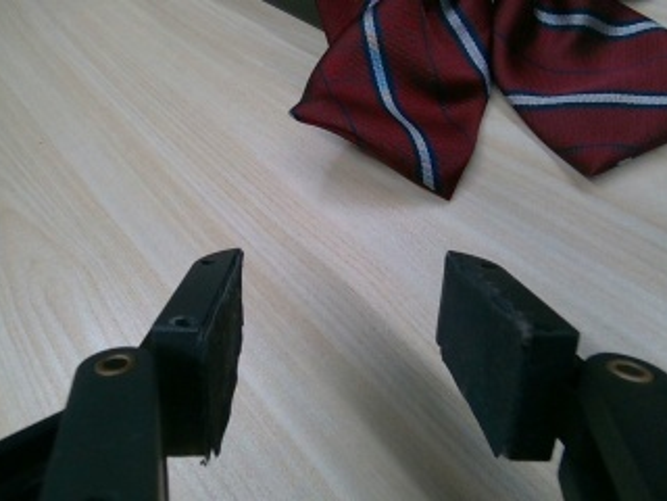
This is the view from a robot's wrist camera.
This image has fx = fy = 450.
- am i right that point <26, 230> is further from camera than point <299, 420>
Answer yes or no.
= Yes
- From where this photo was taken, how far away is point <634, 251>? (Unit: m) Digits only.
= 0.140
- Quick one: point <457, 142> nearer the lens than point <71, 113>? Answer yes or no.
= Yes
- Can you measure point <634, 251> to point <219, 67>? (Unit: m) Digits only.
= 0.176
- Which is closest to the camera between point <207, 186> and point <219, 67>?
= point <207, 186>
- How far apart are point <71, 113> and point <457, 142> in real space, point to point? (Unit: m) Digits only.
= 0.180
